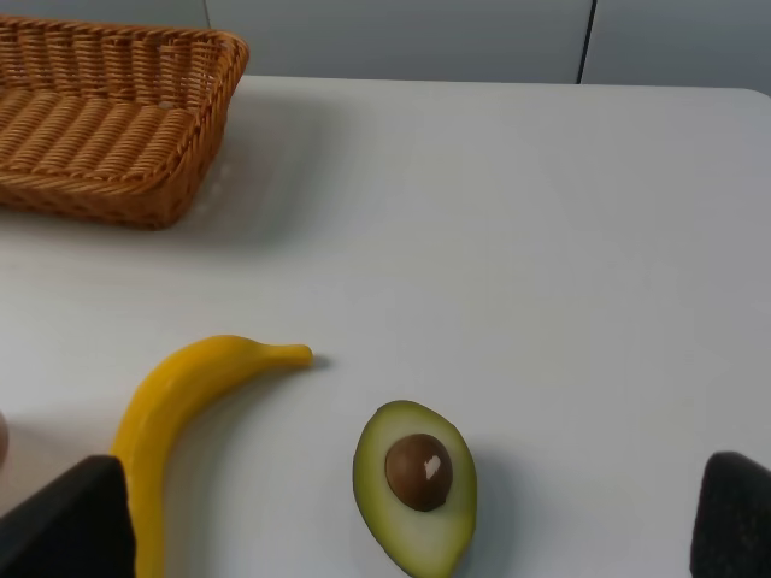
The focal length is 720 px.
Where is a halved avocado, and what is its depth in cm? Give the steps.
Position in the image: (416, 488)
Edges: (353, 489), (476, 489)
Apparent size = 476 − 353 = 123 px
Actual size ≈ 6.2 cm
Distance = focal length × actual size ÷ apparent size = 720 × 6.2 ÷ 123 = 36.3 cm
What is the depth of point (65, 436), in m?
0.420
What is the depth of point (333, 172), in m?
0.575
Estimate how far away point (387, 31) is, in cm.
70.6
